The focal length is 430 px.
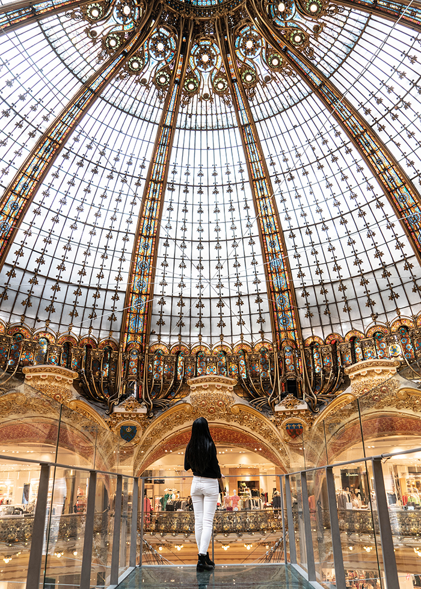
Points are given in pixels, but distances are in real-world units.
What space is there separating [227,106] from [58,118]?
817cm

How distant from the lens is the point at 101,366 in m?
21.7

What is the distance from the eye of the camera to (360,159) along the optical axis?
2059cm

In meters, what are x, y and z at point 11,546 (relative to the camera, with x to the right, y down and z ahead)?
(-1.54, 1.95, 3.34)

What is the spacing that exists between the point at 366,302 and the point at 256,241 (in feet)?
21.2

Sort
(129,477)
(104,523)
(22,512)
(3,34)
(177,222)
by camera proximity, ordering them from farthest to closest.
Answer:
(177,222)
(3,34)
(129,477)
(104,523)
(22,512)

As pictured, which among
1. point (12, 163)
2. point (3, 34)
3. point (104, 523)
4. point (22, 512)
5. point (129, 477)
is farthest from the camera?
point (12, 163)

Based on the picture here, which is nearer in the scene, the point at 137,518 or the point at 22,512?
the point at 22,512

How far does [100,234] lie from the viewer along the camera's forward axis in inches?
878

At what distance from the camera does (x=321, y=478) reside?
5004 millimetres

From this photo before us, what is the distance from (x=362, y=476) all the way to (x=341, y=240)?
19311 millimetres

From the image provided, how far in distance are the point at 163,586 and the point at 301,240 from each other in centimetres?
1948

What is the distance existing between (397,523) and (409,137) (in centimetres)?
1942

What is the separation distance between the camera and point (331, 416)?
504 cm

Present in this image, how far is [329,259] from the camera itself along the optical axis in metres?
22.2

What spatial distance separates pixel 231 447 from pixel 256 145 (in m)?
14.9

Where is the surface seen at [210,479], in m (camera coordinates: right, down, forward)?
(0.00, 2.48, 5.78)

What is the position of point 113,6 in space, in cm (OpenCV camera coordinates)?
(-404, -1199, 1791)

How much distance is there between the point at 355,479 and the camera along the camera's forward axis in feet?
13.0

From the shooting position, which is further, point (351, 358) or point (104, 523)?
point (351, 358)

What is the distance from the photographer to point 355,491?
3924mm

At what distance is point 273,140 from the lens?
21969mm

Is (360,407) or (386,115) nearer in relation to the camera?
(360,407)
